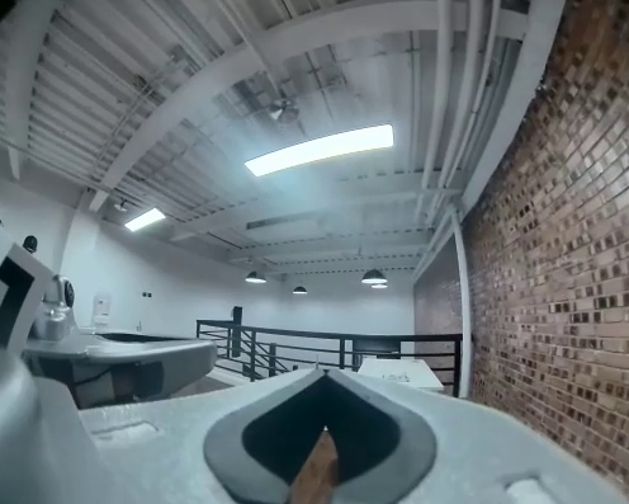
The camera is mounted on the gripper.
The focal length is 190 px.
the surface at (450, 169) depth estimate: 164 cm
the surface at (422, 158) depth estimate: 205 cm
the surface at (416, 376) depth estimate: 113 cm
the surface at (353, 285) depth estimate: 655 cm
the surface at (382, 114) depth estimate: 161 cm
